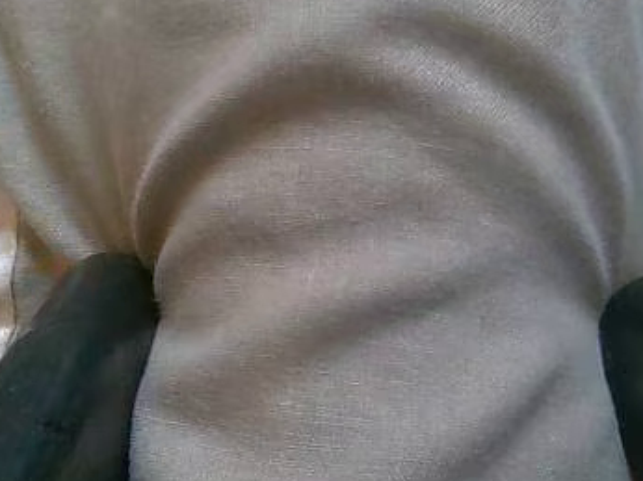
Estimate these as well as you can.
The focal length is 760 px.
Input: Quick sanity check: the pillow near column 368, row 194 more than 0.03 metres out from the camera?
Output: yes
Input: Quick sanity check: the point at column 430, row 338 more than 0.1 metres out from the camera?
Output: no
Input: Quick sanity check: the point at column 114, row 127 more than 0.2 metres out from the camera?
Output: no
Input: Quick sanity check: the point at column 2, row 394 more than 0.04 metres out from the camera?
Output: yes
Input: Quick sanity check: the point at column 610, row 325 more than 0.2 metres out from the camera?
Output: no
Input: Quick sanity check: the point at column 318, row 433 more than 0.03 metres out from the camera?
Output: yes
